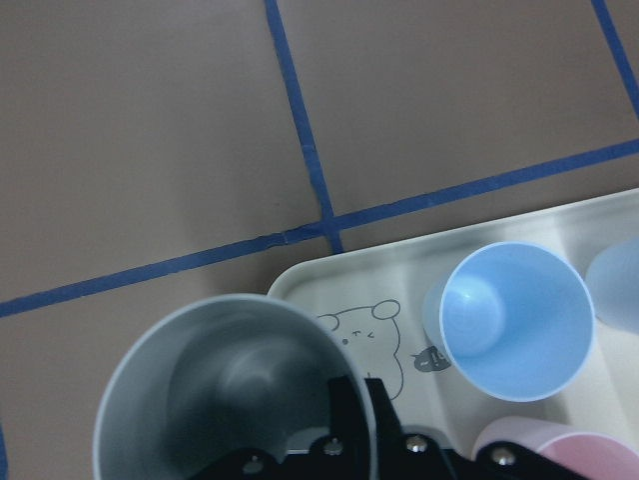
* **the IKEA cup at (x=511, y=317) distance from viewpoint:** 0.28 m
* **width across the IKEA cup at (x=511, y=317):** 0.08 m
